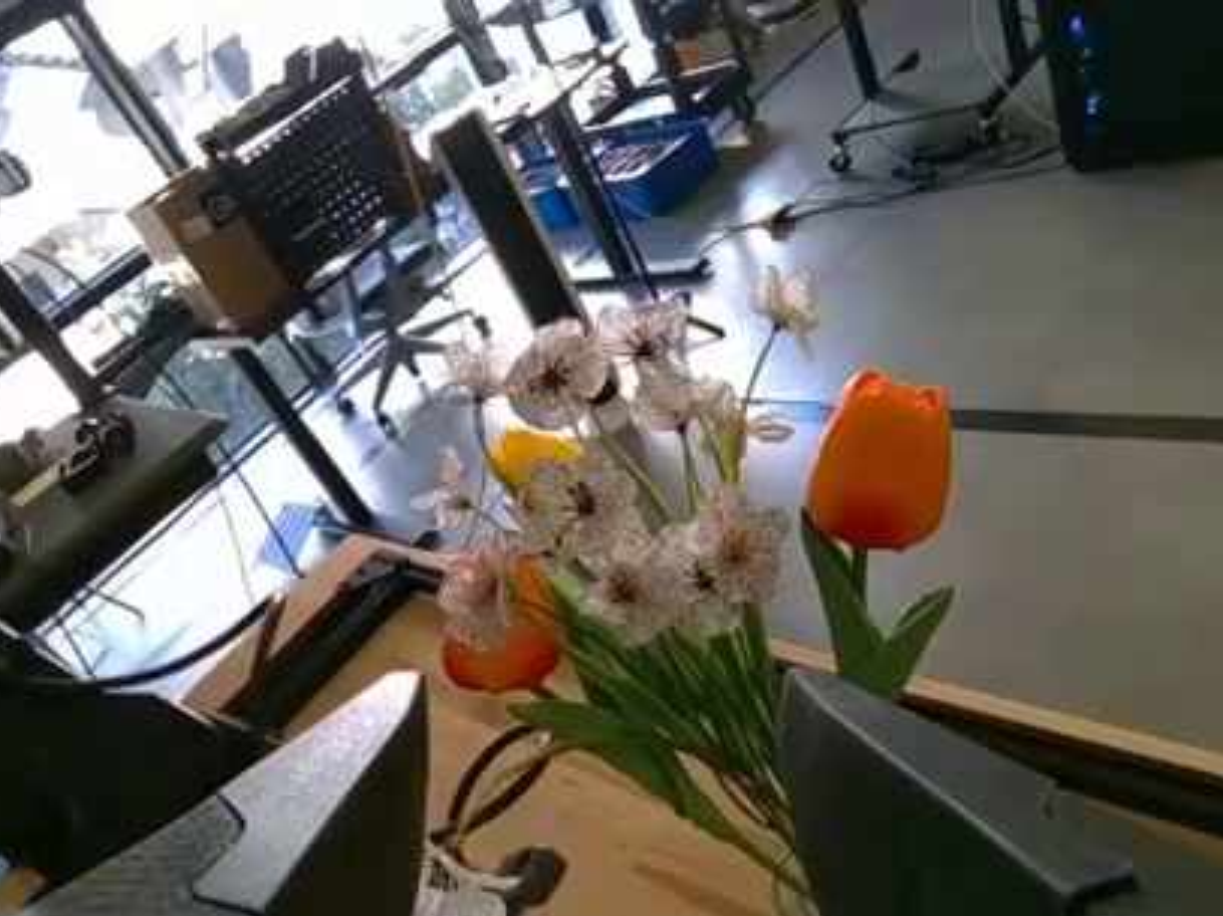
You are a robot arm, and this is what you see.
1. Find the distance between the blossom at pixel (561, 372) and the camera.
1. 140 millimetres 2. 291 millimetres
2.
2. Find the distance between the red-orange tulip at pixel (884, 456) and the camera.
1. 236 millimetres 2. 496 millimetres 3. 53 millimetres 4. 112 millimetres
1.
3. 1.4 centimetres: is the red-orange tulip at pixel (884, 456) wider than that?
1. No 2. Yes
2.
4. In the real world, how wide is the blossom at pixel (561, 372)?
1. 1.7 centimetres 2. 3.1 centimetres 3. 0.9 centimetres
2.
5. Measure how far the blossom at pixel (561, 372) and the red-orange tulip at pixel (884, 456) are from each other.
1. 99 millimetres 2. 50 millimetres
1.
